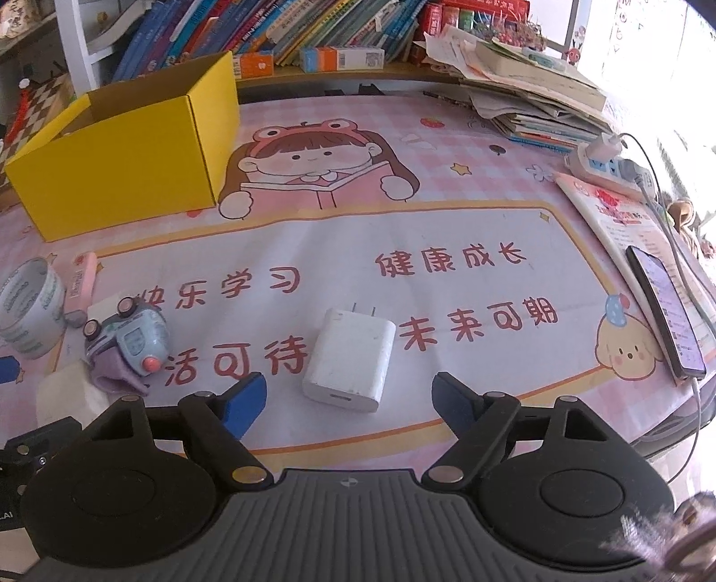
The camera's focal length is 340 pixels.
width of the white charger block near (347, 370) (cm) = 4.2
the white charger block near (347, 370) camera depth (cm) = 17.7
